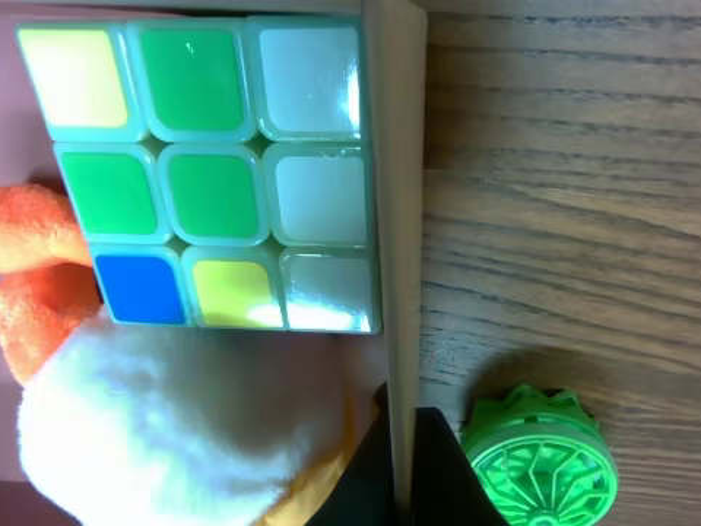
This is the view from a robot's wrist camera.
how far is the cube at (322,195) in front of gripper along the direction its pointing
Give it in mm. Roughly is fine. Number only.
7
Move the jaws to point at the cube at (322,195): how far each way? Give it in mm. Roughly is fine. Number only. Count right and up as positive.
(-14, +47)
